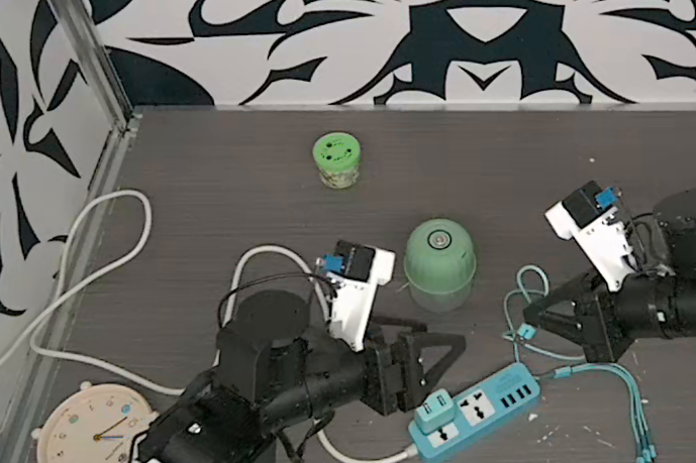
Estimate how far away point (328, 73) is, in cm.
121.6
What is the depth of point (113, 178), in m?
1.182
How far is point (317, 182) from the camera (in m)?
1.115
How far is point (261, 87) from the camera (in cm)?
123.7
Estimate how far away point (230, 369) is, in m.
0.575
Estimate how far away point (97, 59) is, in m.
1.149
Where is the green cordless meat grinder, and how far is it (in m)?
(441, 262), 0.924 m
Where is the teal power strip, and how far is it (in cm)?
(501, 394), 89.4 cm
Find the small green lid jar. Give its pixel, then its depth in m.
(335, 153), 1.098 m
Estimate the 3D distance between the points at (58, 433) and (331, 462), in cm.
31.0
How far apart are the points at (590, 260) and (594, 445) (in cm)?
33.4
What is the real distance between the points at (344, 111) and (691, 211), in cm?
76.6
